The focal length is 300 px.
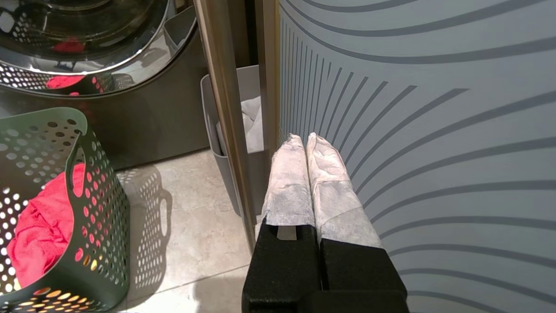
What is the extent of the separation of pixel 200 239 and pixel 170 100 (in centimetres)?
36.1

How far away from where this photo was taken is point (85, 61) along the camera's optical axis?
0.62 m

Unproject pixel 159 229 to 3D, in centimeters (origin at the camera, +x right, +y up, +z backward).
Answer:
(-31.2, -19.3, -79.7)

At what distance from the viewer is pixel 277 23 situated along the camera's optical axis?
308 millimetres

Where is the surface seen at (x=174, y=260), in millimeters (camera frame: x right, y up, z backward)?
(-257, -256, -749)

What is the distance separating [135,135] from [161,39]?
0.946ft

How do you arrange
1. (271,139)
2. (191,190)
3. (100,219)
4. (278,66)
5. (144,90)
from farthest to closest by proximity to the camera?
(191,190), (144,90), (100,219), (271,139), (278,66)

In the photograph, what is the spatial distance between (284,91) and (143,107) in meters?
0.51

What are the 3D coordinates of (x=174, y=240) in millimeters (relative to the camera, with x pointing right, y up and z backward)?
(-268, -215, -782)

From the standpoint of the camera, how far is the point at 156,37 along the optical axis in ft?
2.03

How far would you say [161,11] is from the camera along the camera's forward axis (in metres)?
0.59

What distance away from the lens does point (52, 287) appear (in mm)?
465

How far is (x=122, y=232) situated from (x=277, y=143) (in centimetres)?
48.1

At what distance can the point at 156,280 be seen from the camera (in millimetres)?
717

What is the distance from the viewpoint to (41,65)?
597 mm

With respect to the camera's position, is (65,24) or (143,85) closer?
(65,24)

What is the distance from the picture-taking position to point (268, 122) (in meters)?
0.45

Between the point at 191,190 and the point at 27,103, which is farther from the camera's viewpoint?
the point at 191,190

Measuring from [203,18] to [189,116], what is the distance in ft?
2.02

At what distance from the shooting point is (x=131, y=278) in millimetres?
718

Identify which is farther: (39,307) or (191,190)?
(191,190)

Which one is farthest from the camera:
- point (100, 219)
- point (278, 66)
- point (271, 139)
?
point (100, 219)

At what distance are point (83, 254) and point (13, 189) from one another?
37.0 centimetres
